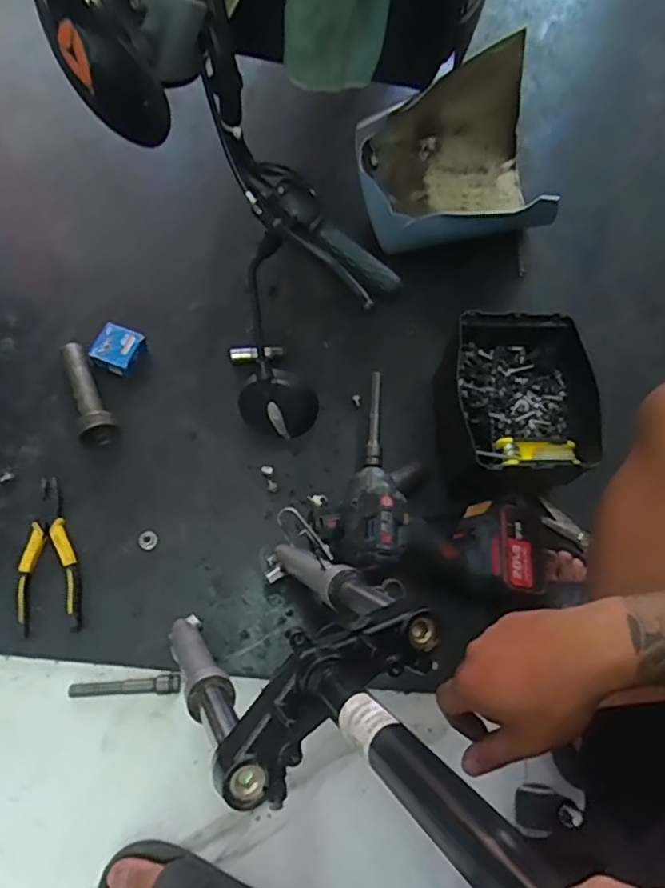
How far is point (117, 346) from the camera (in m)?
0.870
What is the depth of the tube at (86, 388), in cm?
85.0
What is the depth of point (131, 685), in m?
0.731
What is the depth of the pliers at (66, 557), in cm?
77.9
